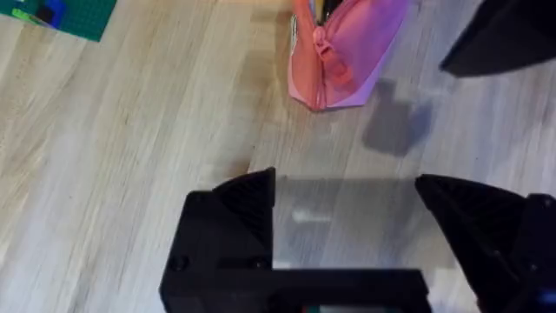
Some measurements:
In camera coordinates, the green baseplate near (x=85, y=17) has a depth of 368 mm.
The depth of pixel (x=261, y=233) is 137 mm.
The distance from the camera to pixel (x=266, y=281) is 102 mm.
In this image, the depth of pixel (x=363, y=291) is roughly 98 mm.
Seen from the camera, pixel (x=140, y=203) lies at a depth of 326 mm.
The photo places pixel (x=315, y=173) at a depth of 306 mm.
